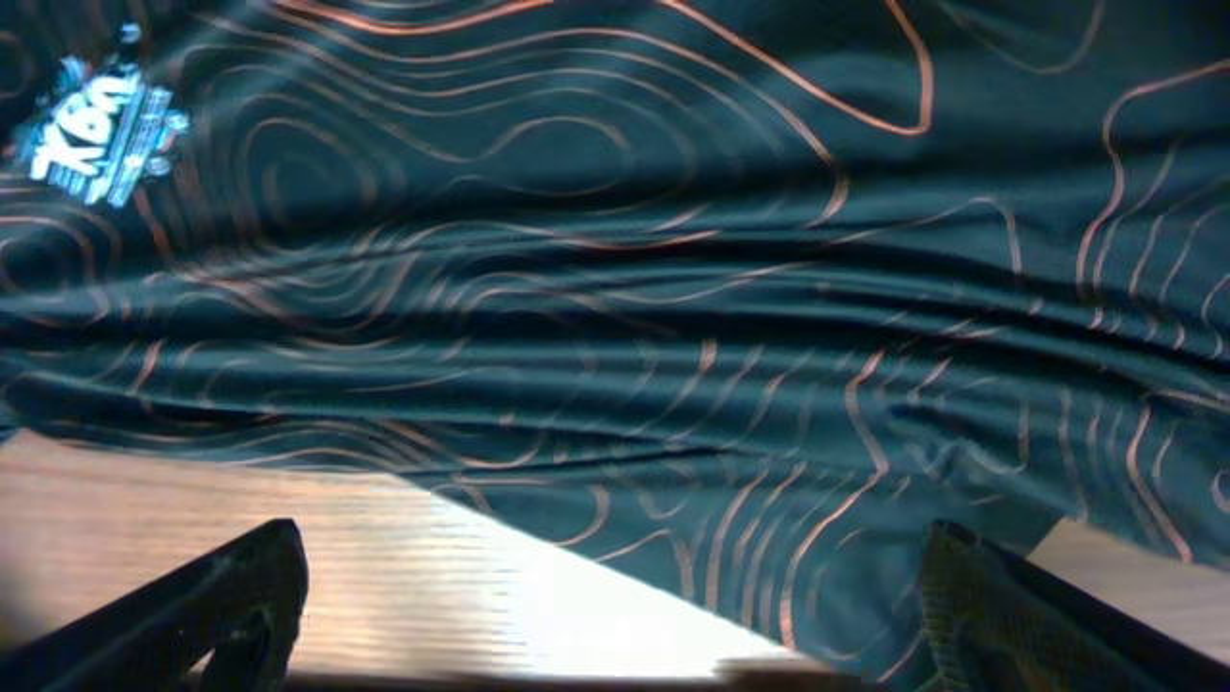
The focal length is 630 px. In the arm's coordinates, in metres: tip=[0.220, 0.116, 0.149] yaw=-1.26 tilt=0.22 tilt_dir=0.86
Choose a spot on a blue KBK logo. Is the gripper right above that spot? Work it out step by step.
Blue KBK logo: at (97, 143)
Where the gripper would land: (660, 332)
Gap right in the image ≈ -0.236 m
Gap up in the image ≈ 0.077 m
Image right, in the arm's axes = (cos(yaw), sin(yaw)) = (cos(-1.26), sin(-1.26)) = (0.306, -0.952)
Image up, in the arm's axes = (-sin(yaw), cos(yaw)) = (0.952, 0.306)
Move = gap right · image right + gap up · image up = -0.236 · (0.306, -0.952) + 0.077 · (0.952, 0.306) = (0.001, 0.248) m
Target = tip + move = (0.220, 0.116) + (0.001, 0.248) = (0.221, 0.364) m
Length of the move = √(0.001² + 0.248²) = 0.248 m
Lined up (within 0.02 m)? 0.248 ≥ 0.02, so no
